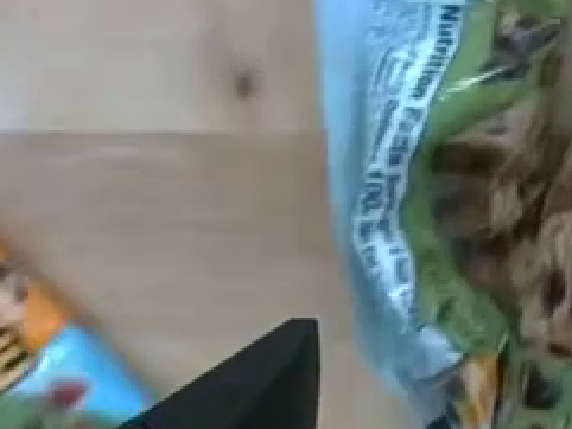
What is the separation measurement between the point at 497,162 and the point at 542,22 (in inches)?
0.95

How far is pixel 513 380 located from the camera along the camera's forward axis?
0.415 ft

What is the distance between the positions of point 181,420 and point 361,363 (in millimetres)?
89

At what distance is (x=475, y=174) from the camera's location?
128 mm

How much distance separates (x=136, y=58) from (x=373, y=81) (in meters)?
0.054

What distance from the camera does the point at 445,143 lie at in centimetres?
12.6

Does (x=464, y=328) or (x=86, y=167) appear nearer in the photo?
(x=464, y=328)

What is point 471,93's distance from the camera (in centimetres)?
12.2

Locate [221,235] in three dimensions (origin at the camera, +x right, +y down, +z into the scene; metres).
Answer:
(-0.012, 0.004, 0.165)

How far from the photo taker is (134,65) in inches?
6.39

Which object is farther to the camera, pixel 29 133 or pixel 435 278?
pixel 29 133

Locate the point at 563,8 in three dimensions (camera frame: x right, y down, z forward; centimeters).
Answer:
(4.3, -3.2, 11.5)

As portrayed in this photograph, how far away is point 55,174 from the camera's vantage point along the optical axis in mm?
174

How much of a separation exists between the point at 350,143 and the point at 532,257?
37mm

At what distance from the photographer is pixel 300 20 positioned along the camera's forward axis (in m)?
0.148

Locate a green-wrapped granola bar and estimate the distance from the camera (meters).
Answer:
(523, 207), 0.130 meters

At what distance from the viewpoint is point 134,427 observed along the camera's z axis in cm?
7.7
